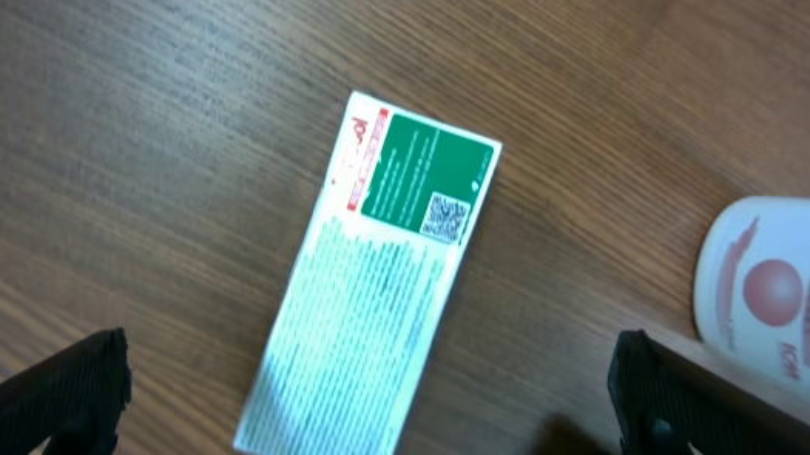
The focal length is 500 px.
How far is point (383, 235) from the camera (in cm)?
16.0
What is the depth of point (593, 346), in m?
0.193
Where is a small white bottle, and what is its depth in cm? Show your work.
Location: (781, 262)
Edge pixels: (779, 198), (779, 380)
Span in pixels = 380 − 198 = 182 px
True span ≈ 6.2 cm
Depth = focal length × true span / span in pixels = 500 × 6.2 / 182 = 17.0 cm
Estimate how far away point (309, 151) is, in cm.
18.4
